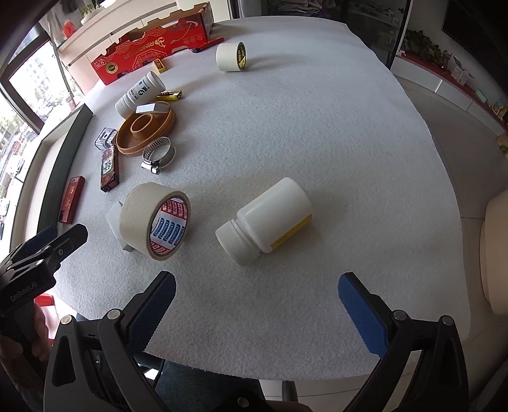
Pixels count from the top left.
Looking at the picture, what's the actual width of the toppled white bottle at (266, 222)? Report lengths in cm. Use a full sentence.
For the toppled white bottle at (266, 222), the width is 3.4 cm.
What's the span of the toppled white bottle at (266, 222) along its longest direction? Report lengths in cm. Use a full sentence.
In the real world, the longest dimension of the toppled white bottle at (266, 222) is about 6.3 cm.
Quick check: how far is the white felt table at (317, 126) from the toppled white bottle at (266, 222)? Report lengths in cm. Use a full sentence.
The white felt table at (317, 126) and the toppled white bottle at (266, 222) sit about 13.1 cm from each other.
